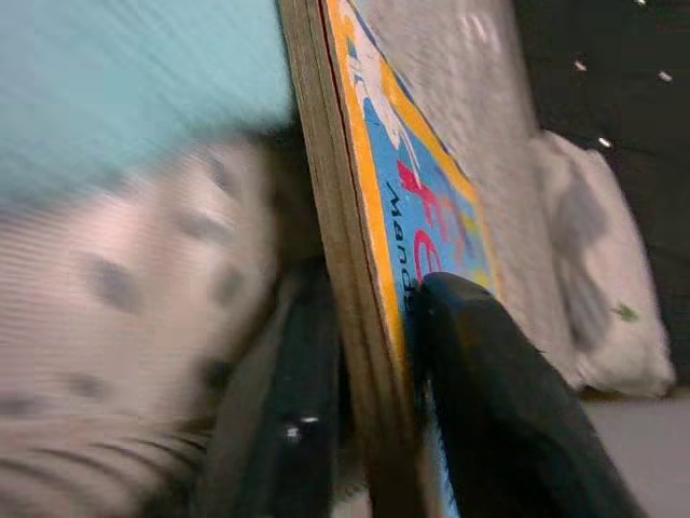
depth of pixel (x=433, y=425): 84 millimeters
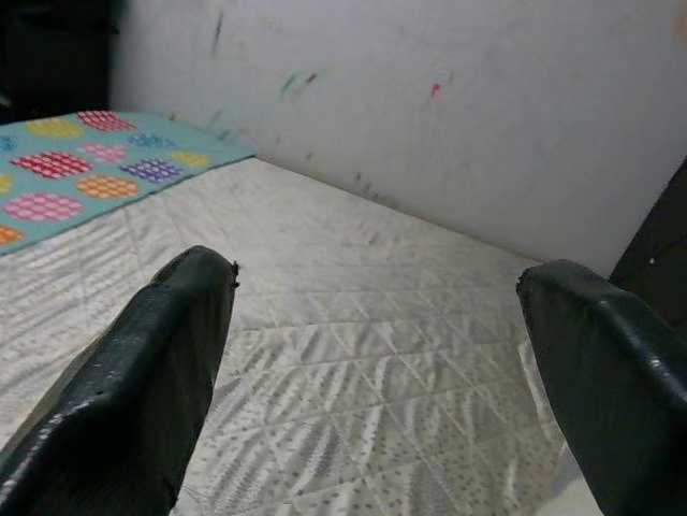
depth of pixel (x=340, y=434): 589 millimeters
